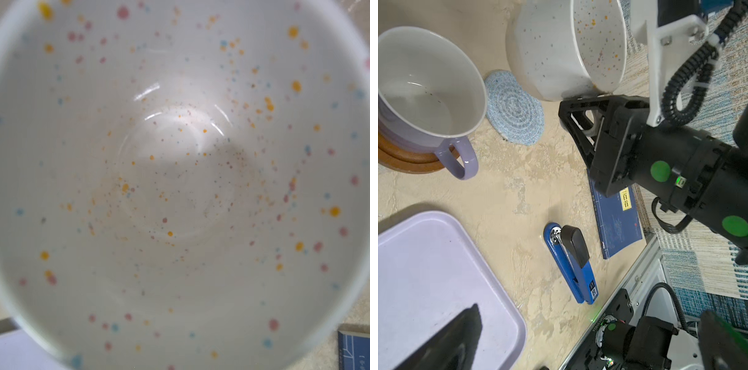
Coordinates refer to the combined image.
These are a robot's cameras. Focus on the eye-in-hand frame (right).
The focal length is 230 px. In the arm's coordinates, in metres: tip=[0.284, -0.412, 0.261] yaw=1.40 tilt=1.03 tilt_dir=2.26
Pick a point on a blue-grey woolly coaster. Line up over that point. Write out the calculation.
Blue-grey woolly coaster: pixel (514, 108)
Going straight down, the gripper lands at: (433, 280)
Error right in the image ≈ 0.069 m
Error up in the image ≈ 0.230 m
Image right, in the arm's axes = (cos(yaw), sin(yaw)) = (cos(1.40), sin(1.40)) = (0.170, 0.985)
Image up, in the arm's axes = (-sin(yaw), cos(yaw)) = (-0.985, 0.170)
Move = error right × image right + error up × image up = 0.069 × (0.170, 0.985) + 0.230 × (-0.985, 0.170) = (-0.215, 0.107) m
New position = tip + move = (0.284, -0.412) + (-0.215, 0.107) = (0.069, -0.305) m
Length of the move = √((-0.215)² + 0.107²) = 0.240 m
Lined up to begin with (within 0.02 m)? 0.240 ≥ 0.02, so no
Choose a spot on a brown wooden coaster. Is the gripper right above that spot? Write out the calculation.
Brown wooden coaster: pixel (384, 153)
Going straight down, the gripper lands at: (433, 280)
Error right in the image ≈ -0.062 m
Error up in the image ≈ 0.119 m
Image right, in the arm's axes = (cos(yaw), sin(yaw)) = (cos(1.40), sin(1.40)) = (0.170, 0.985)
Image up, in the arm's axes = (-sin(yaw), cos(yaw)) = (-0.985, 0.170)
Move = error right × image right + error up × image up = -0.062 × (0.170, 0.985) + 0.119 × (-0.985, 0.170) = (-0.128, -0.041) m
New position = tip + move = (0.284, -0.412) + (-0.128, -0.041) = (0.156, -0.453) m
Length of the move = √((-0.128)² + (-0.041)²) = 0.134 m
Lined up (within 0.02 m)? 0.134 ≥ 0.02, so no
